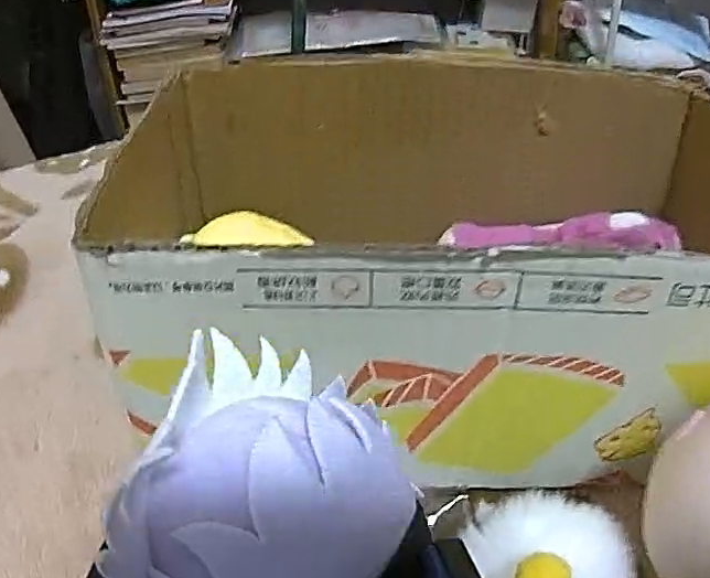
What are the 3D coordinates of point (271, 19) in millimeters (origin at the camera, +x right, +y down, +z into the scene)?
(-116, -411, 970)

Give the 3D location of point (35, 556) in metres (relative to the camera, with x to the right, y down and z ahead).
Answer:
(-0.119, 0.098, 0.220)

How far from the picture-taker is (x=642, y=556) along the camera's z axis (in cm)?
22.5

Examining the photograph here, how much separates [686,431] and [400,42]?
92.1 centimetres

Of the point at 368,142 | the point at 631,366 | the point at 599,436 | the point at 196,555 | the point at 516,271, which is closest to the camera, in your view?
the point at 196,555

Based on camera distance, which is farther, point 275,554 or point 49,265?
point 49,265

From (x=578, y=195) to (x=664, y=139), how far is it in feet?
0.173

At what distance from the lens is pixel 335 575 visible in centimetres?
9.6

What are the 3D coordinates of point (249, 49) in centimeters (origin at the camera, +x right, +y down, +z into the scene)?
(-14.9, -36.3, 96.9)

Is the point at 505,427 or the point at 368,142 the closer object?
the point at 505,427

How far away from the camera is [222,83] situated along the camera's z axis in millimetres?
288

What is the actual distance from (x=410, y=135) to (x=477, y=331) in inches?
5.49

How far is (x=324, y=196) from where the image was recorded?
323mm

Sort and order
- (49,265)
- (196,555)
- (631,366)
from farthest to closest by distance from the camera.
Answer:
(49,265) → (631,366) → (196,555)

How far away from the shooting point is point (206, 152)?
0.307 m

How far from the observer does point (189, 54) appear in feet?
3.102

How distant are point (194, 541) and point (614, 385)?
15.7 cm

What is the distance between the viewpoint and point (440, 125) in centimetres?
30.2

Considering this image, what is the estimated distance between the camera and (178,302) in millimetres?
184

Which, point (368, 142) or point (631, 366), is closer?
point (631, 366)

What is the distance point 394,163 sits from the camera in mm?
313

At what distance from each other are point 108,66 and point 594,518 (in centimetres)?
96.7

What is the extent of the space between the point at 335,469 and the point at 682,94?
272 millimetres
